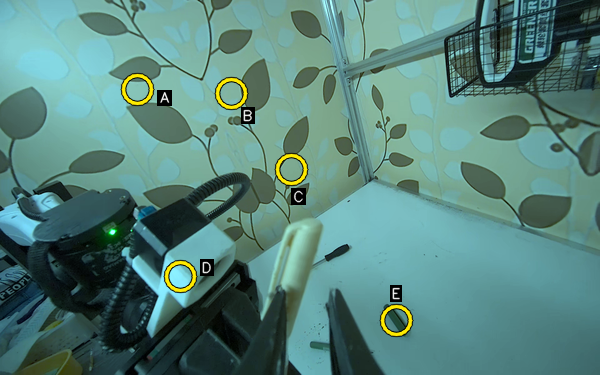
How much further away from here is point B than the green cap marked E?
Approx. 10.0 inches
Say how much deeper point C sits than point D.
Approx. 27.1 inches
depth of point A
Approx. 21.7 inches
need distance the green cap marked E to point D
Approx. 16.7 inches
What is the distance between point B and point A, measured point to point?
Approx. 9.3 inches
